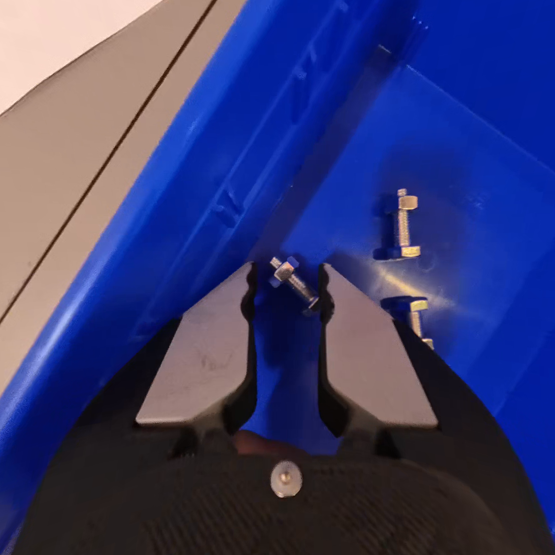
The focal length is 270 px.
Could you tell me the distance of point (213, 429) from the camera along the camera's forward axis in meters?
0.06

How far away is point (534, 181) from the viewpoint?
163 mm

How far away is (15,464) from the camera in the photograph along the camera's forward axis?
66 millimetres

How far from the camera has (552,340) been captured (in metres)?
0.16

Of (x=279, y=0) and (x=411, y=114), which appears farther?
(x=411, y=114)

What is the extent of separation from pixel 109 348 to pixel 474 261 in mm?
192

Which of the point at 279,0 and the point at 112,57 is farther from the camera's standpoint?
the point at 112,57

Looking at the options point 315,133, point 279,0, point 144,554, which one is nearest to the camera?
point 144,554

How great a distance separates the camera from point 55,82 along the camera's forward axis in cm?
15.6

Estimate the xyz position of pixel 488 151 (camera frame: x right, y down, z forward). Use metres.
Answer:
(0.128, -0.076, 0.163)

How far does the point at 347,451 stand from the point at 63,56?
8.84 inches

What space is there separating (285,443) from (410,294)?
120 mm

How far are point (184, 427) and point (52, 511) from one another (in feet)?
0.08

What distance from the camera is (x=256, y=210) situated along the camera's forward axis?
0.13 m

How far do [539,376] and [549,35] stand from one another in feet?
0.56

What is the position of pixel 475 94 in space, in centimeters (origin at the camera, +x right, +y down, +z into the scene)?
(11.2, -10.3, 15.3)

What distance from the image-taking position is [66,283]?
0.16 metres

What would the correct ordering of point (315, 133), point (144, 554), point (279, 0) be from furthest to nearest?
point (315, 133), point (279, 0), point (144, 554)

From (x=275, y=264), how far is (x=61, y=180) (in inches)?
4.99

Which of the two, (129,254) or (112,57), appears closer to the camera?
(129,254)

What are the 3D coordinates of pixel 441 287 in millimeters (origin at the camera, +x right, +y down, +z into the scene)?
(101, 7, 162)

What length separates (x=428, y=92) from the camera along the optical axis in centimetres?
16.2

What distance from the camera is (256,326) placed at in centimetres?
16.2
